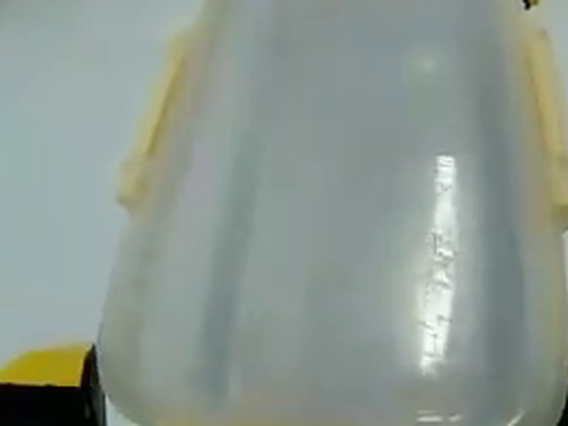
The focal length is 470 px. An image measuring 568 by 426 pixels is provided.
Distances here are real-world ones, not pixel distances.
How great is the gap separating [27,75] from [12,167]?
81 mm

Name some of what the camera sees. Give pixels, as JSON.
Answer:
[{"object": "container", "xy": [349, 200]}]

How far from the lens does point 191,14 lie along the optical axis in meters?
0.26

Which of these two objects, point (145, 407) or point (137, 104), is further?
point (137, 104)

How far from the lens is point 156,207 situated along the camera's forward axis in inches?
4.66

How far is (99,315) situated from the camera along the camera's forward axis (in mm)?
195

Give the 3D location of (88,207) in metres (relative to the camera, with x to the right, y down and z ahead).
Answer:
(-0.099, 0.000, 0.221)

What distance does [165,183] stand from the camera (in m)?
0.12

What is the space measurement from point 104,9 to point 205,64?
0.22m

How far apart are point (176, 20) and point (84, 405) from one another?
239 millimetres

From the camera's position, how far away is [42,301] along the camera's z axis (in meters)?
0.21

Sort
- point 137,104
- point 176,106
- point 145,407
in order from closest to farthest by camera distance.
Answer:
point 145,407 < point 176,106 < point 137,104

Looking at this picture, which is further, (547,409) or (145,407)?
(145,407)

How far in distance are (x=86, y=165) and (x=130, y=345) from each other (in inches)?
6.20

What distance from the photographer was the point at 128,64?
25.9 cm

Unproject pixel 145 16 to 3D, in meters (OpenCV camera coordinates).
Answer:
(-0.093, -0.125, 0.275)

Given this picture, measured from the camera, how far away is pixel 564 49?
181mm

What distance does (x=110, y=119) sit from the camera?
0.24m
